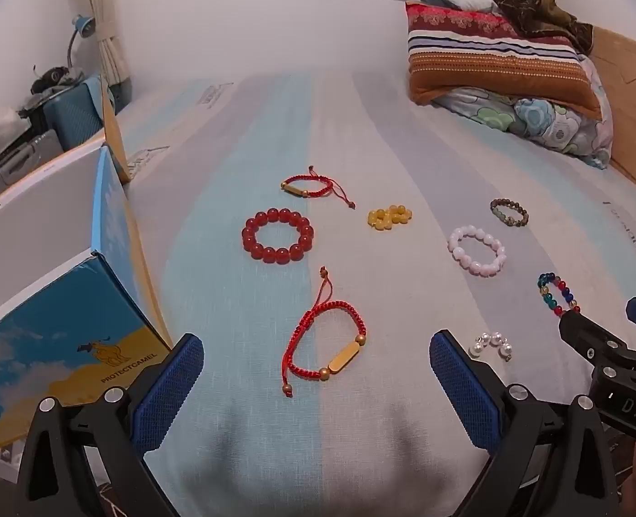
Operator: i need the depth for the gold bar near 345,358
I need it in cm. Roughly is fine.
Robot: 19 centimetres.
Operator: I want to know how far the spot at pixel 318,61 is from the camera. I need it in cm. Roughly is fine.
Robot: 99 centimetres.
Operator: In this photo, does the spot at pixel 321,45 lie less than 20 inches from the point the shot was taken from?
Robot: No.
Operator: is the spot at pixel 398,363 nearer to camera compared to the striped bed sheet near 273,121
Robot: Yes.
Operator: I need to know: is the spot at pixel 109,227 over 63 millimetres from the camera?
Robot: Yes.
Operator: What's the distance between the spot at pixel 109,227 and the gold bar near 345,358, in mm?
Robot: 190 millimetres.
